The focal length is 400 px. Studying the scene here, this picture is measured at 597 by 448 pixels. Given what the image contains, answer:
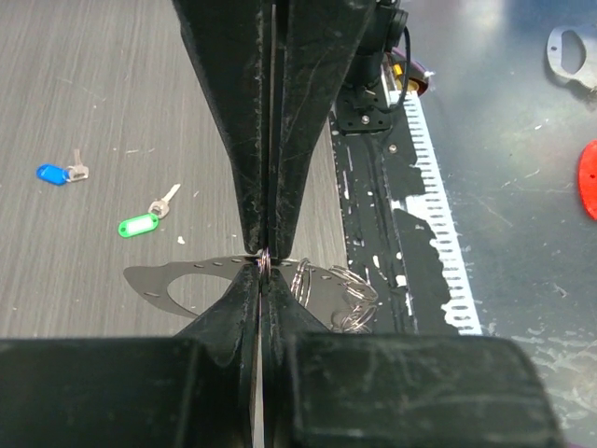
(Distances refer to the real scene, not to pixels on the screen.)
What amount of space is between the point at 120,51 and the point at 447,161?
0.51 m

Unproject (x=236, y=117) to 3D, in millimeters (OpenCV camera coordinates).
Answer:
(-14, -24, 89)

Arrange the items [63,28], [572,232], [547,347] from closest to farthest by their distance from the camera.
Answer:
[547,347]
[572,232]
[63,28]

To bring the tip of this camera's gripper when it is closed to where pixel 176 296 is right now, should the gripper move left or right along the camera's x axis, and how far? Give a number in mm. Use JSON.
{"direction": "left", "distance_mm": 119}

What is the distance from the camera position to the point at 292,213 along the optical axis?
11.0 centimetres

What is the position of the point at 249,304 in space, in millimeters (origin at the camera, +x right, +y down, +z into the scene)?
(-13, 20, 102)

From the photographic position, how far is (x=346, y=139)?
539mm

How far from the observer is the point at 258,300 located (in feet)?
0.35

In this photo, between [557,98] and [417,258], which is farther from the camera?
[557,98]

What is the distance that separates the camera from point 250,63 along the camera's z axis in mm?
81

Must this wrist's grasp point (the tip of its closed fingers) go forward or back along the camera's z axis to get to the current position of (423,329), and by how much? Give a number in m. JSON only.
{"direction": "forward", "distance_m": 0.279}

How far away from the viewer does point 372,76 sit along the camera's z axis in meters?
0.56

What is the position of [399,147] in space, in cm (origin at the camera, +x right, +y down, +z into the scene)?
(12.9, -9.8, 53.4)

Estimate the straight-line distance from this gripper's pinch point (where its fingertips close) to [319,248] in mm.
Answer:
321

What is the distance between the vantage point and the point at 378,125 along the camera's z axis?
543 mm

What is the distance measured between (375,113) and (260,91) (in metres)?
0.49

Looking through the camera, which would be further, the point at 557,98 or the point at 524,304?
the point at 557,98

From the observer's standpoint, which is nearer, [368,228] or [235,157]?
[235,157]

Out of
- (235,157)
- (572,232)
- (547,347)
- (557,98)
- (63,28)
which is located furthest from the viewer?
(63,28)

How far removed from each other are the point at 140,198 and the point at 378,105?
0.34m

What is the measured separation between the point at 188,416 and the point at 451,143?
0.56 m

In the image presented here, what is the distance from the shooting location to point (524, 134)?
550mm

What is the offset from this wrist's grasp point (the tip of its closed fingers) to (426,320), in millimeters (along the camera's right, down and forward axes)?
(148, 82, 282)

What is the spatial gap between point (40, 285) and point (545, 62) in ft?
2.43

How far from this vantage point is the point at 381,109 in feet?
1.82

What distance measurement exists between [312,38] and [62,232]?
1.586 ft

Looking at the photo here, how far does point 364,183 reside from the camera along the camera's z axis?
20.05 inches
